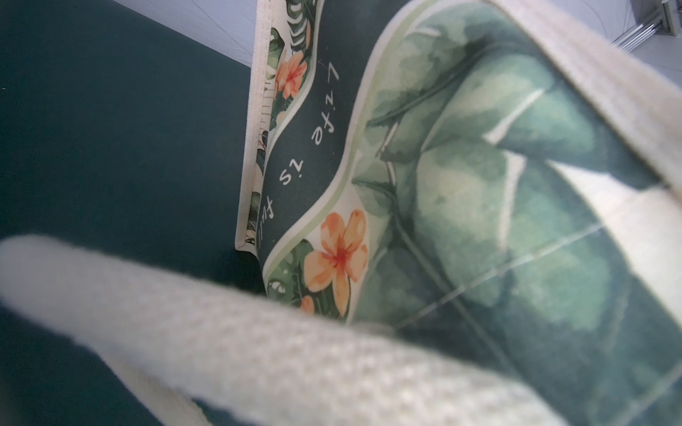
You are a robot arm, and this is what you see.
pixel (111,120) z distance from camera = 29.9 cm
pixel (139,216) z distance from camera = 26.3 cm
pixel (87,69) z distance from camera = 31.5 cm
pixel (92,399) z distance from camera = 18.4 cm
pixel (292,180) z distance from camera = 15.7 cm
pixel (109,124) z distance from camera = 29.5 cm
